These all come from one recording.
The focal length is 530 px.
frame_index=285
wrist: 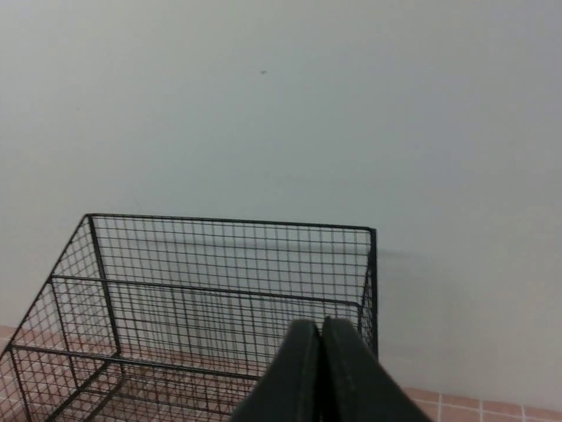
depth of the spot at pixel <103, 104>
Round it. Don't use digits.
Seventy-two centimetres
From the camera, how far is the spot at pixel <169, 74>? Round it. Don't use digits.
Sixty-seven centimetres
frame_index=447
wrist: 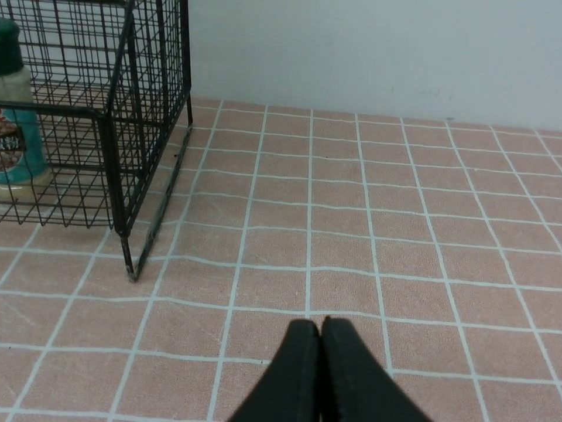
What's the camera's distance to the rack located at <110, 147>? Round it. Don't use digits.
Twenty-nine centimetres
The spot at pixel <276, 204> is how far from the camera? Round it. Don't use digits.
Forty-five centimetres
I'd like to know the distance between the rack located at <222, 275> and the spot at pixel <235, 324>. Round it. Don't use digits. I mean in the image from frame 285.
Eight centimetres
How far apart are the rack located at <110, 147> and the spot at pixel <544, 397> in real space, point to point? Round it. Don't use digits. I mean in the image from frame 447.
Twenty-eight centimetres
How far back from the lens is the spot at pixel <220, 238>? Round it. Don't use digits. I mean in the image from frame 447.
Forty centimetres
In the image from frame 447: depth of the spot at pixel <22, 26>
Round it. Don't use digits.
Fifty-six centimetres
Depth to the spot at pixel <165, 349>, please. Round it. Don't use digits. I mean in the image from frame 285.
Eighty-two centimetres
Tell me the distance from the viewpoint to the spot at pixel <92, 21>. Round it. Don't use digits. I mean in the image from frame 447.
Fifty-five centimetres
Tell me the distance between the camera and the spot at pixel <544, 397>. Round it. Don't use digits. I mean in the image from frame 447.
Thirty centimetres
